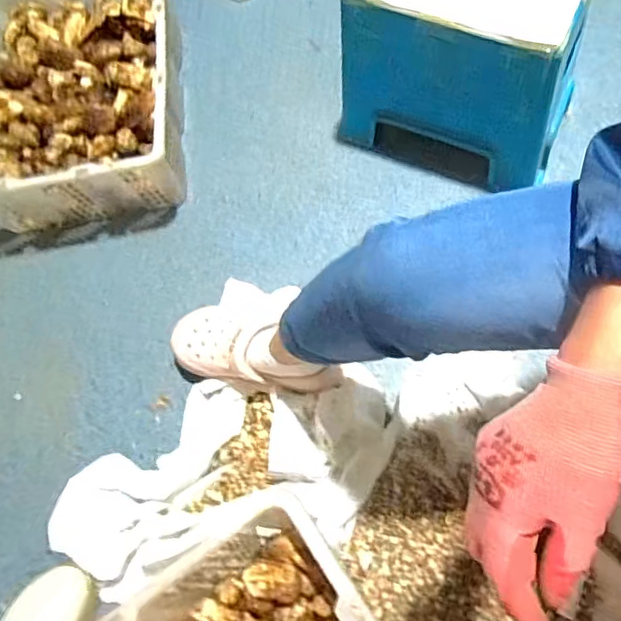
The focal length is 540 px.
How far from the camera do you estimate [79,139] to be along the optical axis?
0.929m

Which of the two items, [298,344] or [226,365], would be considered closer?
[298,344]

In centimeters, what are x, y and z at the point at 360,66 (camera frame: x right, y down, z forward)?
(7.6, -37.1, 78.3)

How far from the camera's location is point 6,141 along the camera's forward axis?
913 millimetres

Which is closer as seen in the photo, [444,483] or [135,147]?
[444,483]

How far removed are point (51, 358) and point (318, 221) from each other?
1.495 ft

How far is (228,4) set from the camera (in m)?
1.087

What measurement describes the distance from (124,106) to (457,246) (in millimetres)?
745

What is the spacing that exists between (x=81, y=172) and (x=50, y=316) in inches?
9.69

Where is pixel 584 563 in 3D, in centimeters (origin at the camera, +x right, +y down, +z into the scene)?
(14.9, 13.6, 29.0)

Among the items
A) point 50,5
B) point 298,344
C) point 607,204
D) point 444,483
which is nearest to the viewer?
point 607,204

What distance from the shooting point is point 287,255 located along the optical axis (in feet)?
2.942

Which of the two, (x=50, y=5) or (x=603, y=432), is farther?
(x=50, y=5)

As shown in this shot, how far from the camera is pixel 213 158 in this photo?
3.182ft

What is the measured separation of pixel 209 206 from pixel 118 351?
0.879ft

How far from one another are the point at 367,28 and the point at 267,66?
35.7cm

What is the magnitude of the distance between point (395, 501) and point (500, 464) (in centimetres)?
48.9

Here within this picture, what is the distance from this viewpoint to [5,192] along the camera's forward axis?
2.757 ft

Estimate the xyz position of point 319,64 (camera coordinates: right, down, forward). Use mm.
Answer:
(19, -481, 1018)

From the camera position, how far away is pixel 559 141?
88.2cm

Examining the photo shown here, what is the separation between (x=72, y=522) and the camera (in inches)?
31.91

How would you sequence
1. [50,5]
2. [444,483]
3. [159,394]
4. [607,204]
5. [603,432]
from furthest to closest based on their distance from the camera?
1. [50,5]
2. [159,394]
3. [444,483]
4. [607,204]
5. [603,432]

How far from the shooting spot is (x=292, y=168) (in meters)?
0.950
